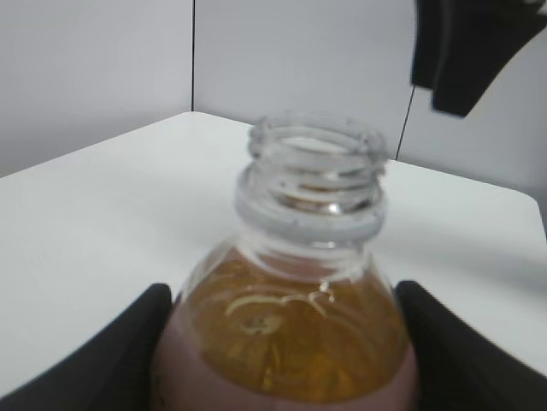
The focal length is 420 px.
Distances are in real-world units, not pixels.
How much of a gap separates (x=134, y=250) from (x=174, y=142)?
9.30 inches

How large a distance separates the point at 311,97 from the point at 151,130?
0.750 ft

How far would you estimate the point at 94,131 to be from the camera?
588 mm

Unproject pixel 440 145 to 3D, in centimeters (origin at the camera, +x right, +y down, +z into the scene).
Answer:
(21.9, -6.1, 55.3)

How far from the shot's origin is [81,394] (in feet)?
0.233

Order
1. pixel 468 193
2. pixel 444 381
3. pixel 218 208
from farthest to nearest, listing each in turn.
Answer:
pixel 468 193, pixel 218 208, pixel 444 381

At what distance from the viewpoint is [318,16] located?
1.817ft

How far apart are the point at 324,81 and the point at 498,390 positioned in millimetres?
546

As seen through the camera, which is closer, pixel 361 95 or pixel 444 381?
pixel 444 381

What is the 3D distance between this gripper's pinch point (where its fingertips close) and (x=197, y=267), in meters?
0.228

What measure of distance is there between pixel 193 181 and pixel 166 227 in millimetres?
93

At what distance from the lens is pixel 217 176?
48.4 centimetres

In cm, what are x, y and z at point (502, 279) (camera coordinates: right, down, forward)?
(20.0, 7.7, 37.0)

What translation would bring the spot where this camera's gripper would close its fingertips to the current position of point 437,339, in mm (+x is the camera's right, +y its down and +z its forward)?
(32, -4, -29)

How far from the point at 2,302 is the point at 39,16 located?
34.0cm

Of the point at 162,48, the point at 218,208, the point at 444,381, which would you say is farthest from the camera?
the point at 162,48

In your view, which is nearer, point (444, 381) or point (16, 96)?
point (444, 381)

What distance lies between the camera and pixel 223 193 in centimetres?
45.0

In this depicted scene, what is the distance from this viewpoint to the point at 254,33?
600 mm

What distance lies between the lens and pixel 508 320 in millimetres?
325

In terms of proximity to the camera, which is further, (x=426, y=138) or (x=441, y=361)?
(x=426, y=138)

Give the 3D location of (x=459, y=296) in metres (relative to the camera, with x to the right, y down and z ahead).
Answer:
(0.150, 0.085, 0.343)

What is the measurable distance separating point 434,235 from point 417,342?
34.3 cm

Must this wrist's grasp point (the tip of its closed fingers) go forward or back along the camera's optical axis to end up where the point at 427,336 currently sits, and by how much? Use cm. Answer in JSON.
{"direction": "back", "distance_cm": 2.5}

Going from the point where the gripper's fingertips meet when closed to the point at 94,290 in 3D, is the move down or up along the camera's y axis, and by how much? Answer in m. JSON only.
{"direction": "down", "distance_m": 0.036}

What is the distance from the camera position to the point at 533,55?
1.553ft

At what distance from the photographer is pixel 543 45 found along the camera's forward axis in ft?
1.531
